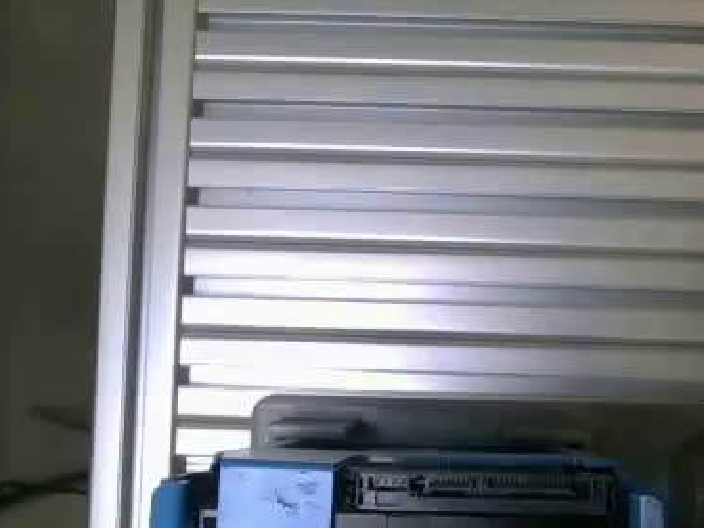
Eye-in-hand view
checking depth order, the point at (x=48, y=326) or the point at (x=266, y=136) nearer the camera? the point at (x=266, y=136)
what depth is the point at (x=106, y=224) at about 35.6 cm
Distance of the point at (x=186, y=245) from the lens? about 35.4 cm
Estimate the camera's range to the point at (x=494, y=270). about 33.4 cm
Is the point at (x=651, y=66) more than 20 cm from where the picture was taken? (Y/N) Y
